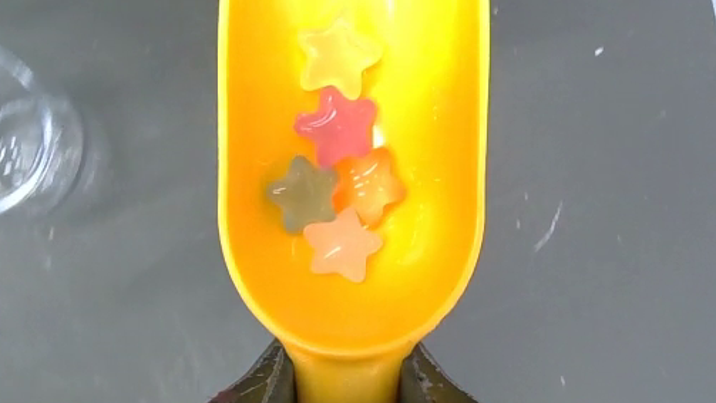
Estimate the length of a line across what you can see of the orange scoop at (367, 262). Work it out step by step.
Real size ≈ 5.2 cm
Opposite edges: (227, 262), (474, 262)
Size in pixels = 474 − 227 = 247 px
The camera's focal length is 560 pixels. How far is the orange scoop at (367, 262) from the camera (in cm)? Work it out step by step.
Depth = focal length × real size / size in pixels = 560 × 5.2 / 247 = 11.8 cm
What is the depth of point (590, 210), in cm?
42.1
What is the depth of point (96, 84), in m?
0.31
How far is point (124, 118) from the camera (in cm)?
32.0
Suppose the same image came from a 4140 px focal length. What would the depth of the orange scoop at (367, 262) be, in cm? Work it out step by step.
Depth = focal length × real size / size in pixels = 4140 × 5.2 / 247 = 87.2 cm
